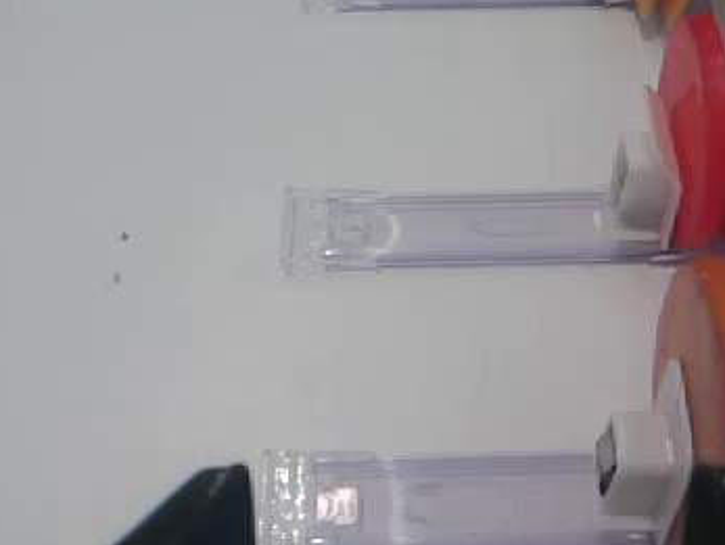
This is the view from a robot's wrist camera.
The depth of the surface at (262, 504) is 334 millimeters.
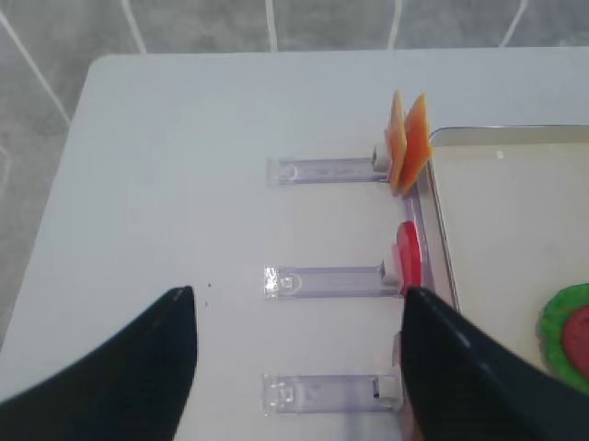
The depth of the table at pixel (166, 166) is 578 millimeters.
